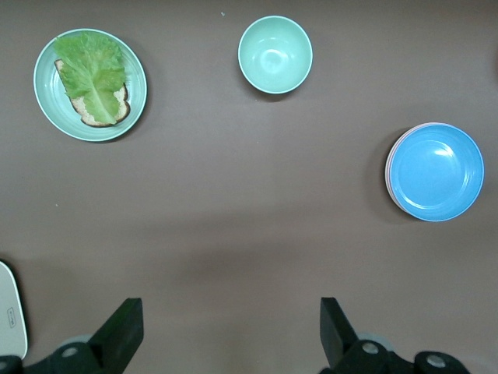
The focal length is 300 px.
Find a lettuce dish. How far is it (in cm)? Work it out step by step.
Pixel: (90, 85)
Opposite edges: (85, 29), (95, 141)
Apparent size = √((95 - 85)² + (141 - 29)²) = 112 px
Physical size ≈ 20.0 cm
Distance = focal length × physical size / apparent size = 300 × 20.0 / 112 = 53.6 cm
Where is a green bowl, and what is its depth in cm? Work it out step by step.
Pixel: (274, 54)
Opposite edges: (275, 15), (275, 93)
Apparent size = 93 - 15 = 78 px
Physical size ≈ 13.6 cm
Distance = focal length × physical size / apparent size = 300 × 13.6 / 78 = 52.3 cm
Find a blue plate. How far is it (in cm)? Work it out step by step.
Pixel: (435, 172)
Opposite edges: (390, 149), (479, 194)
Apparent size = √((479 - 390)² + (194 - 149)²) = 100 px
Physical size ≈ 21.5 cm
Distance = focal length × physical size / apparent size = 300 × 21.5 / 100 = 64.5 cm
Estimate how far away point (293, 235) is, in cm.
63.7
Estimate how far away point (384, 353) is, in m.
0.101
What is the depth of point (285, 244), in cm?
63.8
